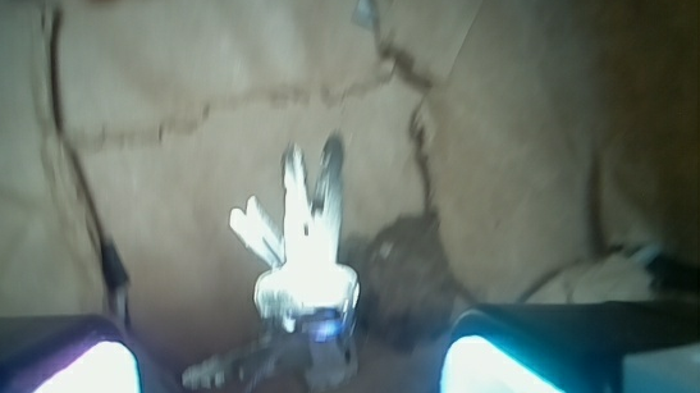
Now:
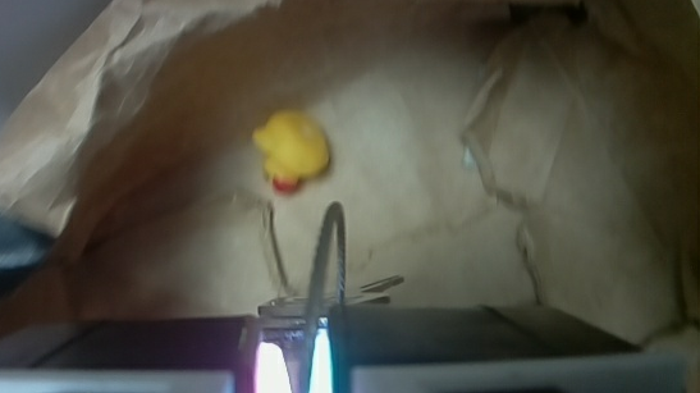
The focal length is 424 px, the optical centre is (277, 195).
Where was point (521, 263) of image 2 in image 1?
[410, 159]
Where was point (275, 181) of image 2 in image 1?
out of view
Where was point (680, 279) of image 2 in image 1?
[592, 210]
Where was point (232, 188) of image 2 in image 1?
out of view
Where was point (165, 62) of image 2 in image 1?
out of view
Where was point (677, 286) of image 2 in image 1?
[588, 217]
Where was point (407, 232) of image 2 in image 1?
[266, 89]
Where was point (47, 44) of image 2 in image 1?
out of view
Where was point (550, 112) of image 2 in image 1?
out of view
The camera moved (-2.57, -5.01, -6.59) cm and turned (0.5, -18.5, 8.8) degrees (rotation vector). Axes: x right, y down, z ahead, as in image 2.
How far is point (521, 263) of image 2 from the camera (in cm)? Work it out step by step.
Match in image 1: (410, 159)
Lens distortion: small
Corrected for the turn = (410, 159) rotated by (-0.5, 18.5, -8.8) degrees = (574, 122)
Shift in y = 122 - 263 = -141 px
Pixels from centre = 122 - 195 = -73 px
Depth = (focal length * move down - pixels from centre * move ahead) / shift = (424 * (-5.01) - (-73) * (-6.59)) / (-141) = (-2124.24 - 481.07) / (-141) = -2605.31 / (-141) = 18.5 cm
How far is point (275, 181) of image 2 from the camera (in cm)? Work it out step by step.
Match in image 1: out of view, so can't triangulate
Depth by eye ~ 18.7 cm
